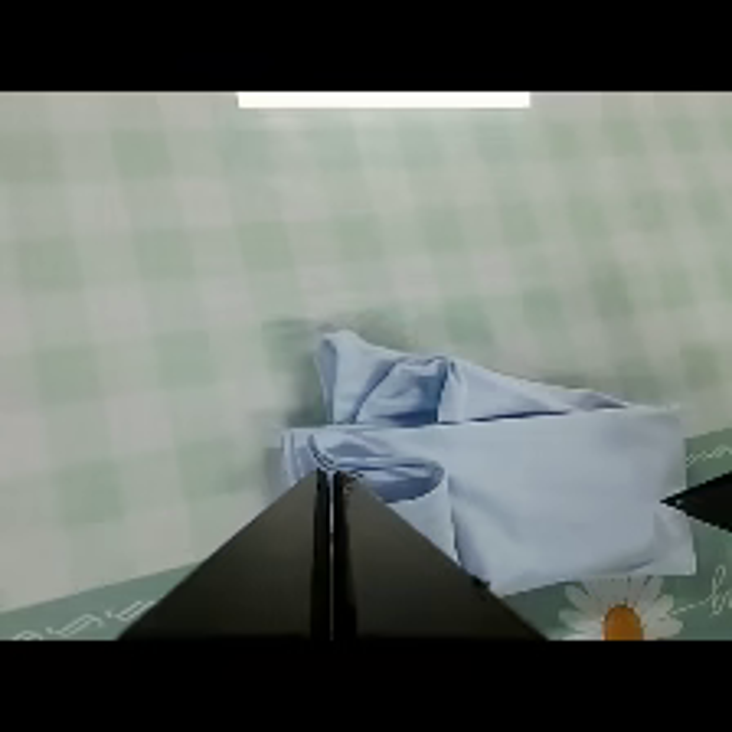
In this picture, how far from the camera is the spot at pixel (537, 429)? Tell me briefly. The spot at pixel (537, 429) is at a depth of 62.9 cm.
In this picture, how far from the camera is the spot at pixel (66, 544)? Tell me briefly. The spot at pixel (66, 544) is at a depth of 47.8 cm.
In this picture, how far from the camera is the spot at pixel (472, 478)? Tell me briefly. The spot at pixel (472, 478) is at a depth of 59.6 cm.
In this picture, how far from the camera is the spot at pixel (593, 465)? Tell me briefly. The spot at pixel (593, 465) is at a depth of 64.1 cm.
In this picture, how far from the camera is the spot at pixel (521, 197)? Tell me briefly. The spot at pixel (521, 197) is at a depth of 68.7 cm.
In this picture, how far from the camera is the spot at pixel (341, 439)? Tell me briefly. The spot at pixel (341, 439) is at a depth of 56.3 cm.
